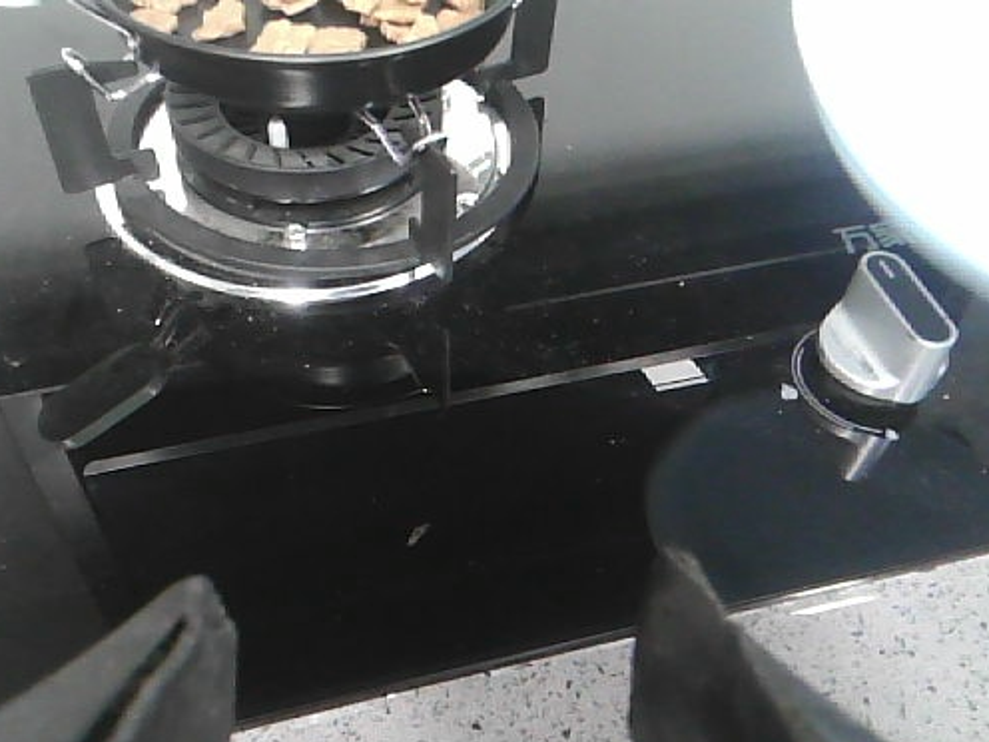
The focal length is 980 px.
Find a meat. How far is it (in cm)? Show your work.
Pixel: (282, 34)
Opposite edges: (258, 35), (312, 35)
Apparent span = 312 - 258 = 54 px
Physical span ≈ 1.9 cm
Distance from the camera = focal length × physical span / apparent span = 980 × 1.9 / 54 = 34.5 cm
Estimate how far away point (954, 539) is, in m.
0.304
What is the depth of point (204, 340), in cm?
35.1
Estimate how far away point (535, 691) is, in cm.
27.4
